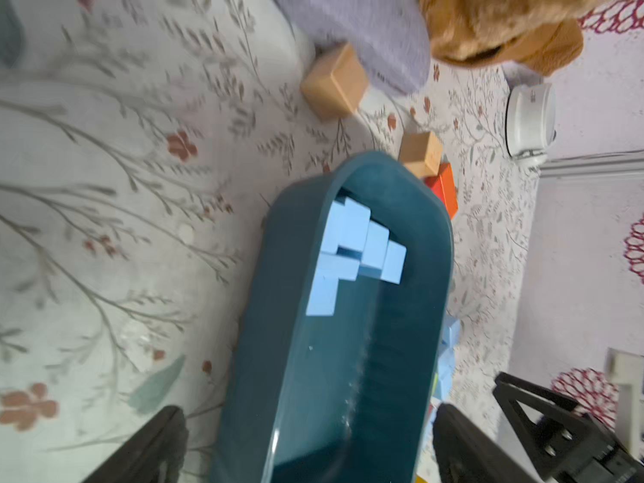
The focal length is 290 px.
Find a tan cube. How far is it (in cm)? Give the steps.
Pixel: (334, 85)
Opposite edges: (320, 57), (352, 113)
Apparent size = √((352 - 320)² + (113 - 57)²) = 64 px
Real size ≈ 4.1 cm
Distance from the camera = focal length × real size / apparent size = 290 × 4.1 / 64 = 18.6 cm
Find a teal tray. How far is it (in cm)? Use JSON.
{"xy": [317, 449], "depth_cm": 23.0}
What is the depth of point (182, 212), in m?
0.152
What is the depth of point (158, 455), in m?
0.068
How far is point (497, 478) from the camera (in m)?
0.072
